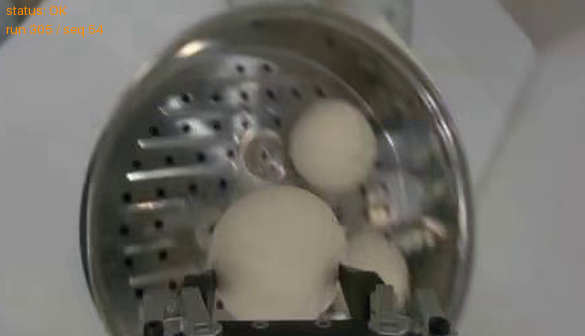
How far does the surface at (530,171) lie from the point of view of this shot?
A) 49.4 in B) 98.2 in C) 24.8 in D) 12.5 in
C)
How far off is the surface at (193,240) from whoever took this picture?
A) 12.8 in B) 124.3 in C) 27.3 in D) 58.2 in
A)
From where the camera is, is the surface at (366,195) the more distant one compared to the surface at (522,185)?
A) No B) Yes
A)
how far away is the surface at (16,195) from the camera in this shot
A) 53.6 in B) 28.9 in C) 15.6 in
C)
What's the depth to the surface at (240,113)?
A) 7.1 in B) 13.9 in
B)
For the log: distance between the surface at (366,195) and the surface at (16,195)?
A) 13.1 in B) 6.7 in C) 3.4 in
A)
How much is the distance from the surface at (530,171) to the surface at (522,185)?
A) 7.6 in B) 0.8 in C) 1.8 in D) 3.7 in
B)
